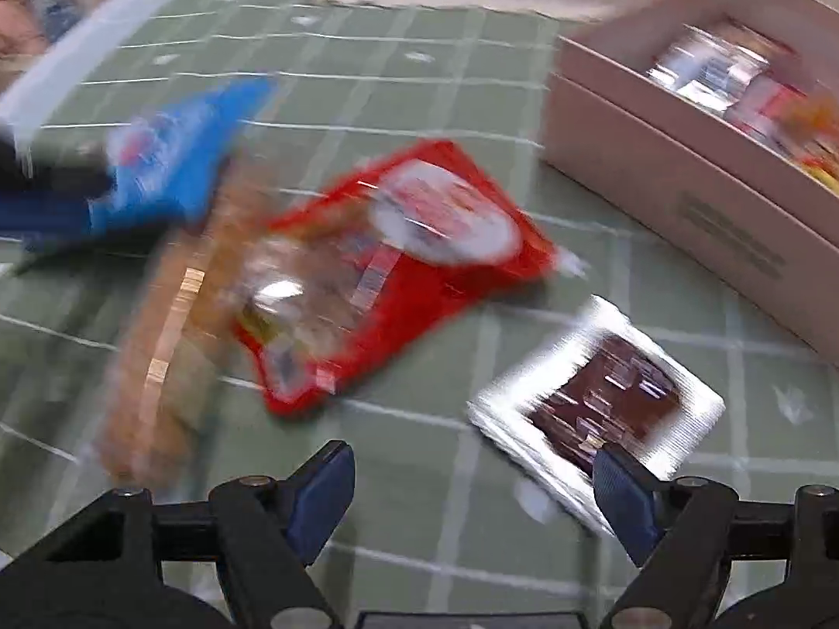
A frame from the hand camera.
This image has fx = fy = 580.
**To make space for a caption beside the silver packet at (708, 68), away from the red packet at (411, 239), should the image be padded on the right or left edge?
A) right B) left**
A) right

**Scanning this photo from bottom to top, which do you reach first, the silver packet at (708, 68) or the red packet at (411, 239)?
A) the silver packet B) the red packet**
B) the red packet

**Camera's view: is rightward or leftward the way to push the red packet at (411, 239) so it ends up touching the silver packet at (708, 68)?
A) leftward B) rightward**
B) rightward

